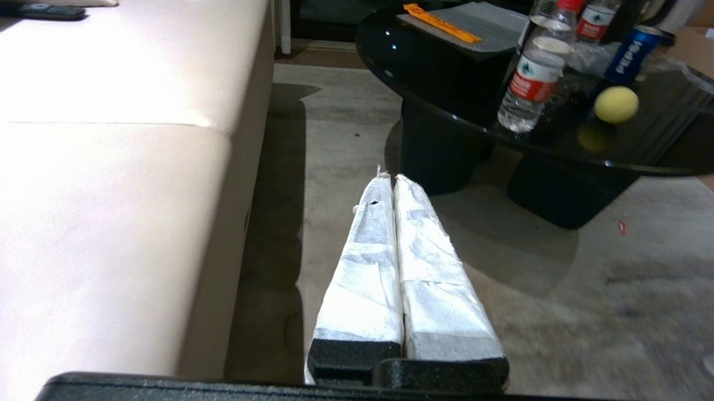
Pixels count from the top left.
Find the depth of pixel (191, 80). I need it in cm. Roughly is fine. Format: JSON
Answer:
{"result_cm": 63}
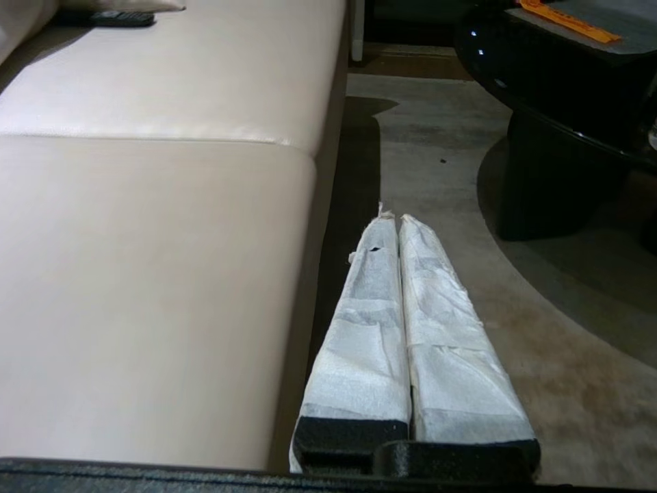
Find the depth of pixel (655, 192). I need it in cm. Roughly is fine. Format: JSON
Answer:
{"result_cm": 117}
